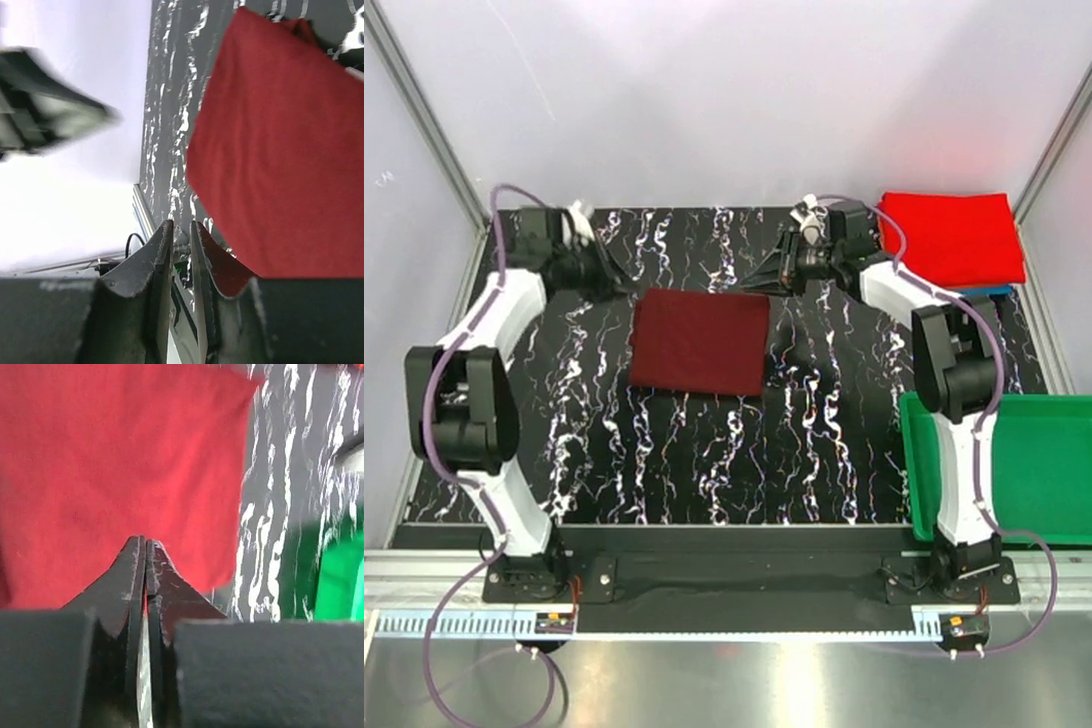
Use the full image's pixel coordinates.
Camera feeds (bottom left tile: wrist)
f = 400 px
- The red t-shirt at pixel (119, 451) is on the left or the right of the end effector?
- Left, as far as I can tell.
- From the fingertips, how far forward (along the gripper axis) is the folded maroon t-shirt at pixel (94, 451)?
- The folded maroon t-shirt at pixel (94, 451) is 11.4 centimetres ahead.
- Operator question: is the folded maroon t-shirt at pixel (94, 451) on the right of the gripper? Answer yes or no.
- No.
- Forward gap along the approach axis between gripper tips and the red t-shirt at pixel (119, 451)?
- Roughly 12.4 centimetres.
